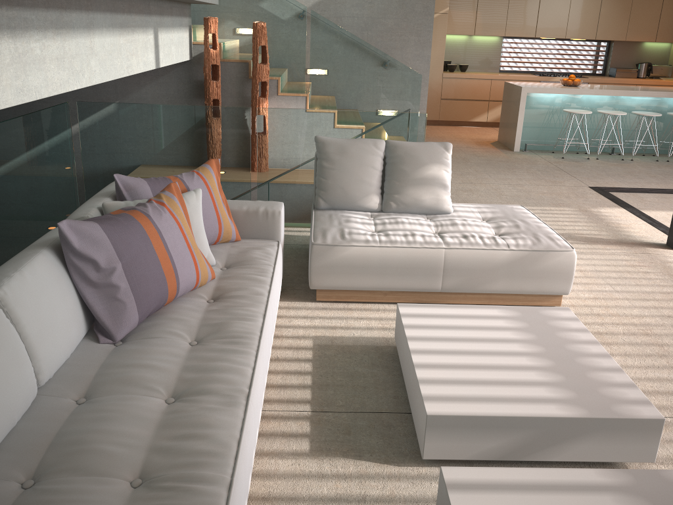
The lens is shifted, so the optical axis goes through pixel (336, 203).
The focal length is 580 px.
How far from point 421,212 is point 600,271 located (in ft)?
4.50

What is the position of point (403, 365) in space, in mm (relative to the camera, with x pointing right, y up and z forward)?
(315, -758, 2717)

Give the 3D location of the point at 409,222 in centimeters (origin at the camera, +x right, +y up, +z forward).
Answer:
(47, -12, 376)

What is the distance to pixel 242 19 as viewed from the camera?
20.8ft

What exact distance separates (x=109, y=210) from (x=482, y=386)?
5.92ft

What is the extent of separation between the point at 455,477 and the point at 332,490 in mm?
496

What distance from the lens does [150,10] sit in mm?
4752

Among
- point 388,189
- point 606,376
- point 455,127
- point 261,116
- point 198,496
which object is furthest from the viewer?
point 455,127

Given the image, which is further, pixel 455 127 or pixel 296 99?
pixel 455 127

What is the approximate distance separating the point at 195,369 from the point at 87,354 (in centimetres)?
44

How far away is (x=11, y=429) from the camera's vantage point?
178 centimetres

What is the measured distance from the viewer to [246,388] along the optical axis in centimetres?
201

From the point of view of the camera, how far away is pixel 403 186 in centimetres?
394

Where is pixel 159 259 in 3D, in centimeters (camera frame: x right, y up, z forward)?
(-74, -23, 243)

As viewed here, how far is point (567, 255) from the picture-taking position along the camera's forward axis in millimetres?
3424

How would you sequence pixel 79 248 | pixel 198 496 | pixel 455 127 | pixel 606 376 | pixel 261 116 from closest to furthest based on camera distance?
pixel 198 496 → pixel 79 248 → pixel 606 376 → pixel 261 116 → pixel 455 127

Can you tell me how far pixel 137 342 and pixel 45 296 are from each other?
1.29 ft

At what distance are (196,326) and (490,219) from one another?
7.53 ft

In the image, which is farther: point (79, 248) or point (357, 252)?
point (357, 252)

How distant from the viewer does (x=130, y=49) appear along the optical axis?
14.0 feet

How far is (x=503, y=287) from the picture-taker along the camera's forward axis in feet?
11.4

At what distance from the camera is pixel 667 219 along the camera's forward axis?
5443mm
